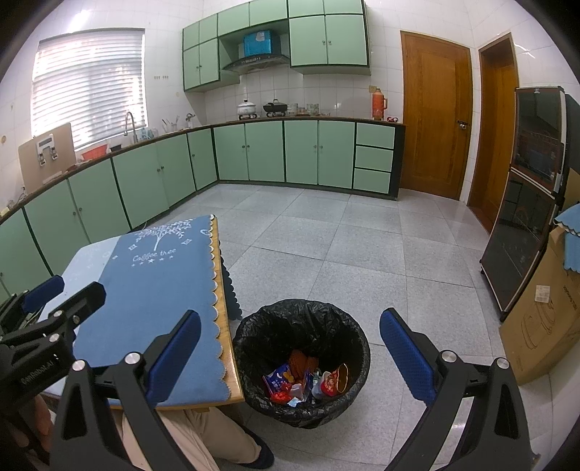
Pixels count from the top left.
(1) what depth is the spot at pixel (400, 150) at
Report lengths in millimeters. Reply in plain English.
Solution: The depth of the spot at pixel (400, 150) is 1771 millimeters.
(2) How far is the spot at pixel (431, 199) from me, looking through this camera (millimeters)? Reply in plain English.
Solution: The spot at pixel (431, 199) appears at a camera distance of 2166 millimeters.
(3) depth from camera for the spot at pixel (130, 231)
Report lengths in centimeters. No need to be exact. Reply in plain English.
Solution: The range from the camera to the spot at pixel (130, 231) is 163 centimeters.
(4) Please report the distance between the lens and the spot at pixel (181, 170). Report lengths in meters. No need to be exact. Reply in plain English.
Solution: The camera sees the spot at pixel (181, 170) at a depth of 2.06 meters.
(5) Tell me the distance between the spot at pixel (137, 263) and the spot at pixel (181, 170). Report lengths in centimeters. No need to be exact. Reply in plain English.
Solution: The direct distance between the spot at pixel (137, 263) and the spot at pixel (181, 170) works out to 197 centimeters.
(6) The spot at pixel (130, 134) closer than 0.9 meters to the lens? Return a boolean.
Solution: False
